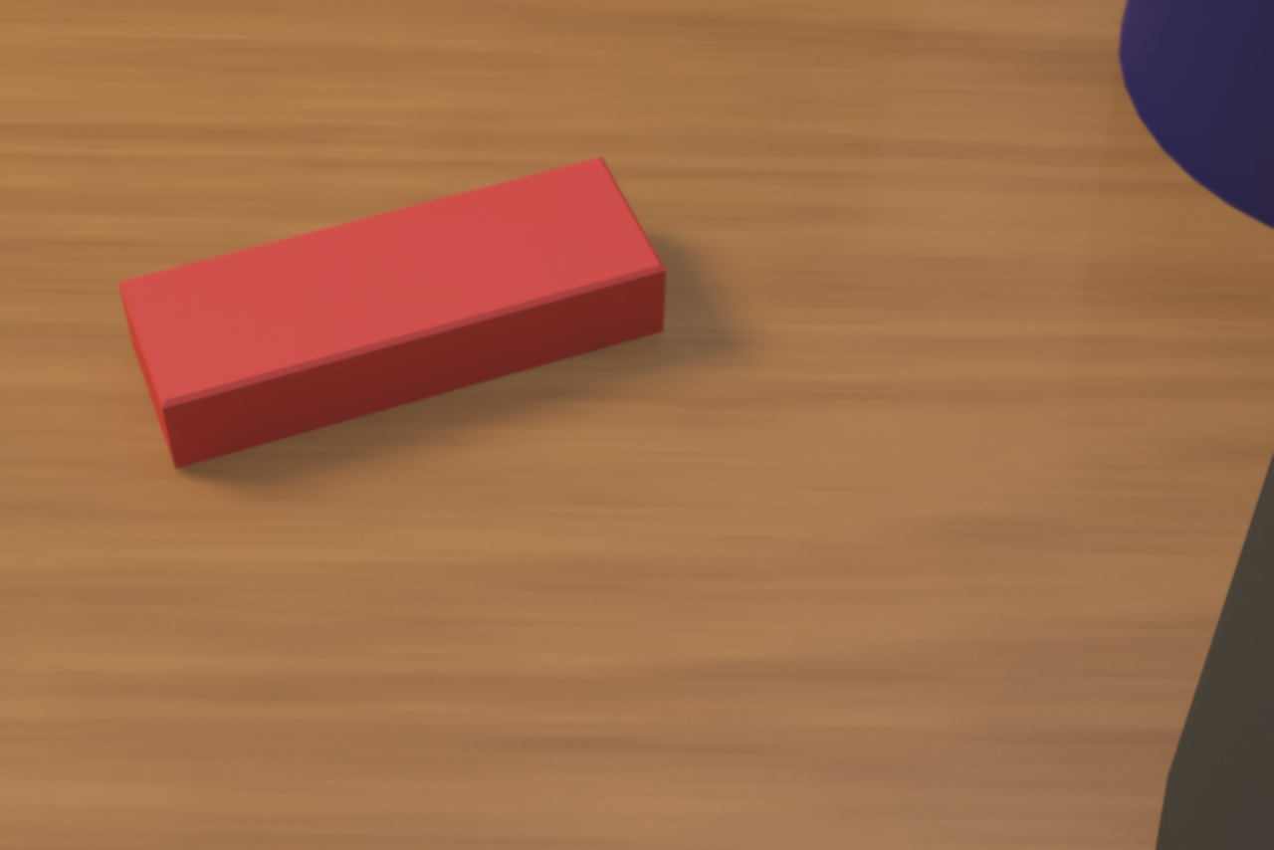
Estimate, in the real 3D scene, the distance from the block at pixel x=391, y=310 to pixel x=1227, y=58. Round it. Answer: approximately 15 centimetres
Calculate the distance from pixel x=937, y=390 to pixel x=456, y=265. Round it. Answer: approximately 8 centimetres
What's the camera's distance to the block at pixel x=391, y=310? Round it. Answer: approximately 36 centimetres
